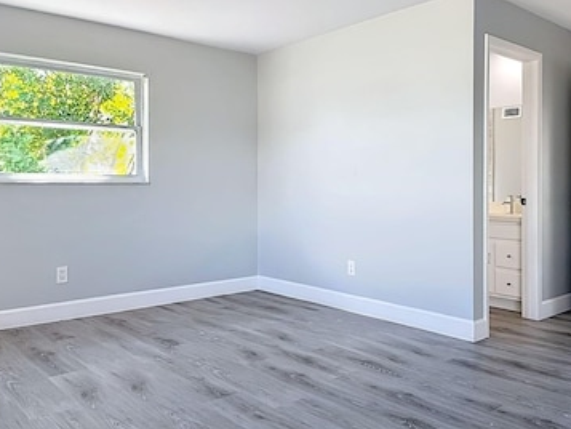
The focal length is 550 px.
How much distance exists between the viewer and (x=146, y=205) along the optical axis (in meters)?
5.00

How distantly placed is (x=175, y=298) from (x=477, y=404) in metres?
3.13

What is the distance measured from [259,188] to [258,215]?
28cm

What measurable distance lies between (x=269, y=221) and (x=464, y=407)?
10.5 feet

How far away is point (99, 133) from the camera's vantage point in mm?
4749

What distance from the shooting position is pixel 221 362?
3427 mm

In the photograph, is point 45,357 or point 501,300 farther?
point 501,300

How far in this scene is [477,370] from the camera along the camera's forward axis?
321 cm

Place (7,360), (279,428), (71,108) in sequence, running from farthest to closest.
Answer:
(71,108) > (7,360) > (279,428)

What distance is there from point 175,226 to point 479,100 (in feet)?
9.60

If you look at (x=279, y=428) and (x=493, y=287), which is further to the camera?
(x=493, y=287)

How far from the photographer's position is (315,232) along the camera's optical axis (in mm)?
5075

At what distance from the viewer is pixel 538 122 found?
171 inches

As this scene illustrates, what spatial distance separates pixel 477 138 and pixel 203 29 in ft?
8.27

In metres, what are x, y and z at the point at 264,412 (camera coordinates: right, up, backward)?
(-0.09, -0.93, -2.69)

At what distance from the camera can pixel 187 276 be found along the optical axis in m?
5.28

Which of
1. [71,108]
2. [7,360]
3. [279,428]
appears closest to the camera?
[279,428]

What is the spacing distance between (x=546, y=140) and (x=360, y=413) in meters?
2.95

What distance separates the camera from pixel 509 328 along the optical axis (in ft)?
13.6

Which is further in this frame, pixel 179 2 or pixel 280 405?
pixel 179 2

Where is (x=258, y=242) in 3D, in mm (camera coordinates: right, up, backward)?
(-274, -280, -5766)

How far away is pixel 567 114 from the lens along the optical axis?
464 cm

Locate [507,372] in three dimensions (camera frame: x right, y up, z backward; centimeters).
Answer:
(129, -90, -318)
